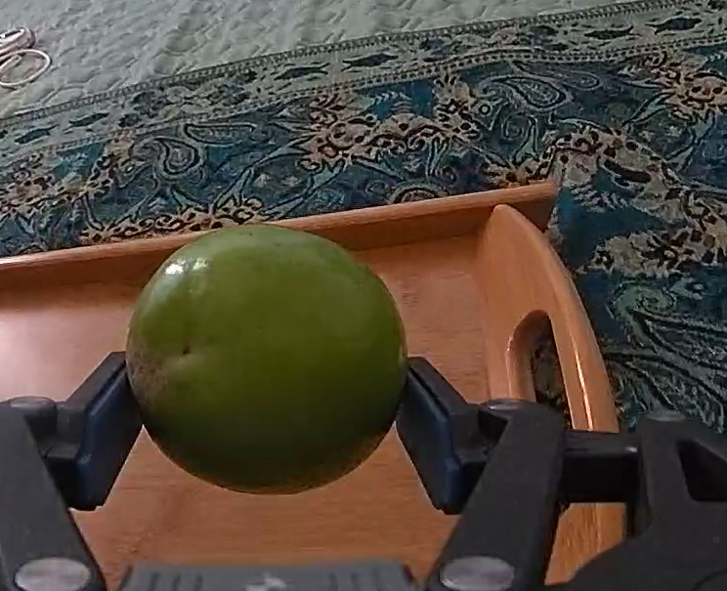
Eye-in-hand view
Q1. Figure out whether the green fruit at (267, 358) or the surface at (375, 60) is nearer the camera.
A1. green fruit at (267, 358)

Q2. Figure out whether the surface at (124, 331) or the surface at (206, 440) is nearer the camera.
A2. surface at (206, 440)

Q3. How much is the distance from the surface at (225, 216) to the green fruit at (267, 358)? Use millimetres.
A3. 301

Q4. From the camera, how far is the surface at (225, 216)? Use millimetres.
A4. 400

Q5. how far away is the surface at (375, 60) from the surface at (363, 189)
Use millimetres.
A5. 151

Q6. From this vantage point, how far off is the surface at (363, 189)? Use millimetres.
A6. 395

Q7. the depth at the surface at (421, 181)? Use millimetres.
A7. 390

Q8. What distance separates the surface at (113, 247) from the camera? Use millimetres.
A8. 356

